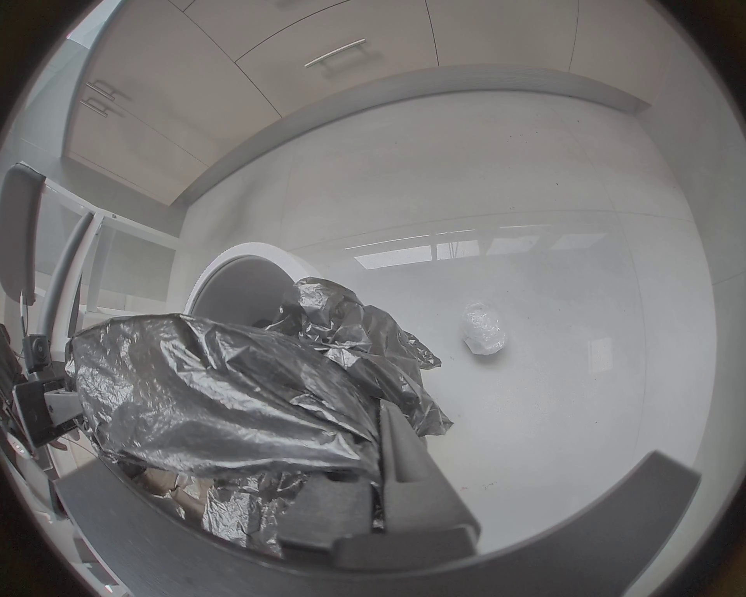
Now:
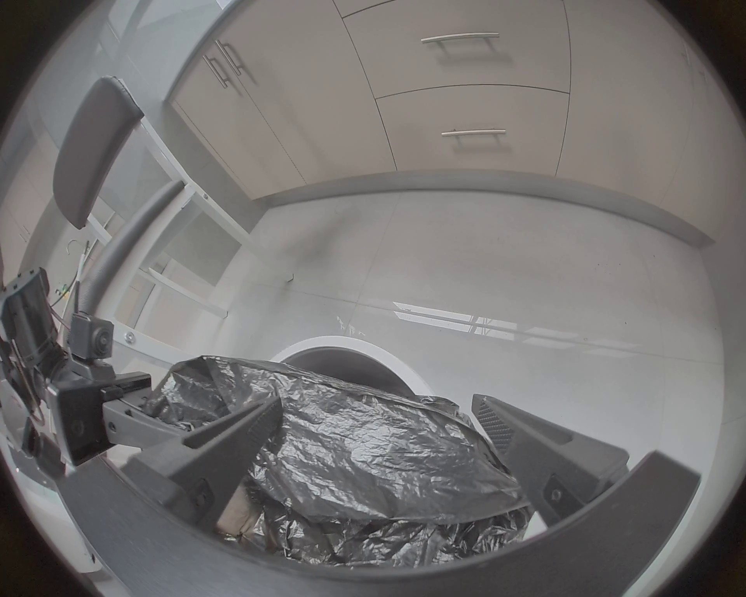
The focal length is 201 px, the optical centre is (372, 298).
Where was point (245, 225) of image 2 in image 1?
[171, 231]
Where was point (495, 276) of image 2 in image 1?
[397, 177]
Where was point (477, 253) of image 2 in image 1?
[376, 163]
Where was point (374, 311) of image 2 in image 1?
[293, 253]
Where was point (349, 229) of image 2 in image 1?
[258, 190]
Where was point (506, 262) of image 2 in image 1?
[407, 161]
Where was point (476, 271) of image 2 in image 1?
[378, 180]
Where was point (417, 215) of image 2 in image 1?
[316, 152]
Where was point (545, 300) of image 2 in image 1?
[455, 182]
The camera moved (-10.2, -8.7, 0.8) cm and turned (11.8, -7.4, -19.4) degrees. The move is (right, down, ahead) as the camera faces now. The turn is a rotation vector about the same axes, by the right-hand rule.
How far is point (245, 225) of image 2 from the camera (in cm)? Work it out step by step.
Match in image 1: (171, 231)
Lens distortion: too large to triangulate
Depth by eye ≈ 89.1 cm
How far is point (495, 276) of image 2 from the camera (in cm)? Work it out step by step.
Match in image 1: (397, 177)
Lens distortion: too large to triangulate
Depth by eye ≈ 41.7 cm
